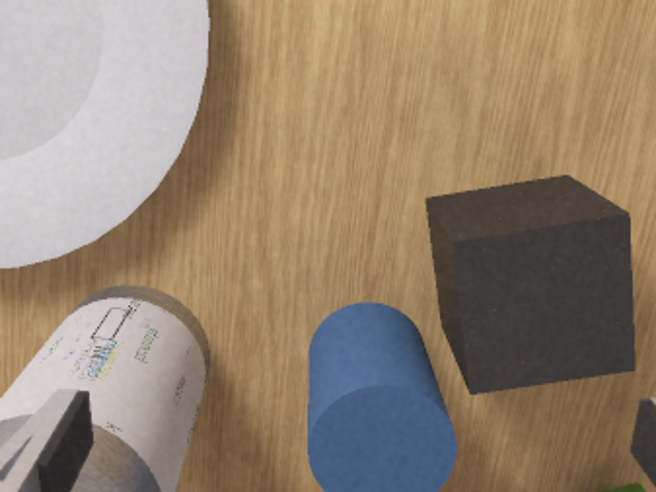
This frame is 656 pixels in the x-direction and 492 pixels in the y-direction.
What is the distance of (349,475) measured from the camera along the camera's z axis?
0.817ft

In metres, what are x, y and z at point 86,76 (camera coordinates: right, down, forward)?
(-0.094, -0.066, 0.269)

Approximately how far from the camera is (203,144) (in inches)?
11.12

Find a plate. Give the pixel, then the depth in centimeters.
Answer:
(12, 78), 26.8 centimeters

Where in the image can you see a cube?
[534, 282]

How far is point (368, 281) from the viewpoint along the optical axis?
30.3 centimetres

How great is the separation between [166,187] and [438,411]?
14.0 centimetres

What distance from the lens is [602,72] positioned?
27.7 cm

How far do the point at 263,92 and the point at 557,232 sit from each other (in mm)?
123

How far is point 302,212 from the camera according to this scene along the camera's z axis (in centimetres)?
29.3

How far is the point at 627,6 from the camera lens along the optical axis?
27.0 centimetres

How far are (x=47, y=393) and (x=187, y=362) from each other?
67 mm

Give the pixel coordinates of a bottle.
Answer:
[131,456]

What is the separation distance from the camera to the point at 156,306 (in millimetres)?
288

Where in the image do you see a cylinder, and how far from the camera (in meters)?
[376,411], 0.241 meters

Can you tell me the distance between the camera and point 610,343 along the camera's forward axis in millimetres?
249

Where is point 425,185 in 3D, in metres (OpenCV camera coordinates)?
(0.040, -0.025, 0.290)
